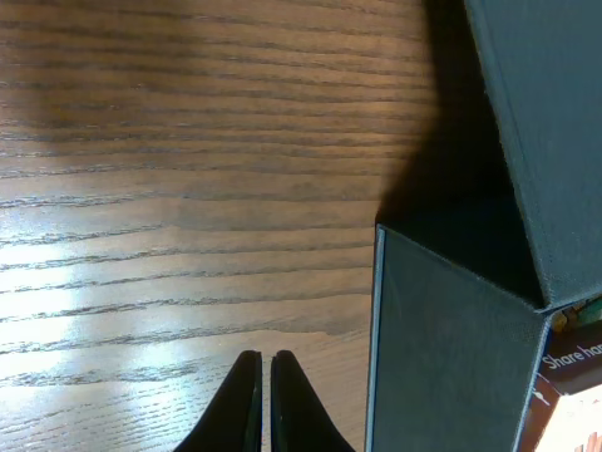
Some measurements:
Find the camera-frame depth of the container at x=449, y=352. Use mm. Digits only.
168

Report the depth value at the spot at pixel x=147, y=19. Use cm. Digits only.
12.1

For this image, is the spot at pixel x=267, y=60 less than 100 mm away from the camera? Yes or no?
no

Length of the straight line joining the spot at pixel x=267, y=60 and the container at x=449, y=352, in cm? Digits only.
13.2

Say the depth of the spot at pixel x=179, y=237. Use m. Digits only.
0.150

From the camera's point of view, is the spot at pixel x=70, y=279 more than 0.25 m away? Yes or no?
no

